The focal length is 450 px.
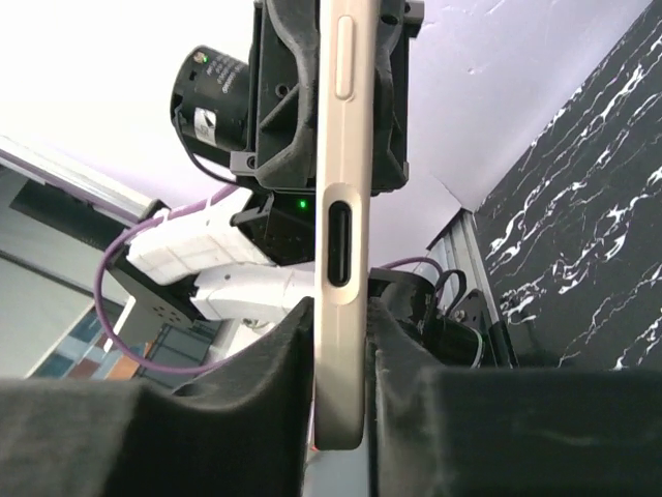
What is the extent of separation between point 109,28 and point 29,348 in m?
2.81

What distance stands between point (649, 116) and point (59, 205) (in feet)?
2.77

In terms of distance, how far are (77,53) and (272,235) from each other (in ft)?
1.60

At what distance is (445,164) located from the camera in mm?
664

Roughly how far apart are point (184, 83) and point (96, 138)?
0.50 metres

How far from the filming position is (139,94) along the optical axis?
0.65 m

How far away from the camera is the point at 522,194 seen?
56.2 cm

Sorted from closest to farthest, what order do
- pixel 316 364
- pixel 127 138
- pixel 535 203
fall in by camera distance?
1. pixel 316 364
2. pixel 535 203
3. pixel 127 138

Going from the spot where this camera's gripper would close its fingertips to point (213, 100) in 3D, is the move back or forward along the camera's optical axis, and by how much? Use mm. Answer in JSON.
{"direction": "forward", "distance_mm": 123}

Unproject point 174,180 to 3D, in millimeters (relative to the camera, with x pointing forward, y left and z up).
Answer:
(721, 244, 106)

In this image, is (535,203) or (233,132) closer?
(233,132)

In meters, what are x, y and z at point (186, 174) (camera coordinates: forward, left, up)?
(0.712, 0.222, 0.114)

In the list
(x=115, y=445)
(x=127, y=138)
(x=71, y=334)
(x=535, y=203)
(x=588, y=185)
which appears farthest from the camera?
(x=71, y=334)

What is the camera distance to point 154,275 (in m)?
0.48

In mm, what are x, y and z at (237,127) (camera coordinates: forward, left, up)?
(276, 56, 73)

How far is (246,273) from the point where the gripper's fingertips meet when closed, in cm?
34.3

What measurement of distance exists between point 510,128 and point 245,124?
1.566ft

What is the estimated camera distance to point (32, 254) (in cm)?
310.4

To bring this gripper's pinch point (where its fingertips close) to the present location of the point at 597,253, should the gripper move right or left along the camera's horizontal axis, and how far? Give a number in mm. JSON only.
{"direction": "right", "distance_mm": 239}

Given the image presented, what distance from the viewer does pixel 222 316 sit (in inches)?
19.98

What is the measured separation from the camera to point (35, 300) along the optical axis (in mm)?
2957

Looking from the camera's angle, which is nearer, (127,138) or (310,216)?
(310,216)

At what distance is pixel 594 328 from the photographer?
351mm

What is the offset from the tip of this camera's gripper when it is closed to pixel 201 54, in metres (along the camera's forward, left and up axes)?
(0.129, 0.081, 0.137)

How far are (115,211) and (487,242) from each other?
22.46 inches

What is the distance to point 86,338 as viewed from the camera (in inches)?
115.58

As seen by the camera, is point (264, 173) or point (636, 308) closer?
point (264, 173)
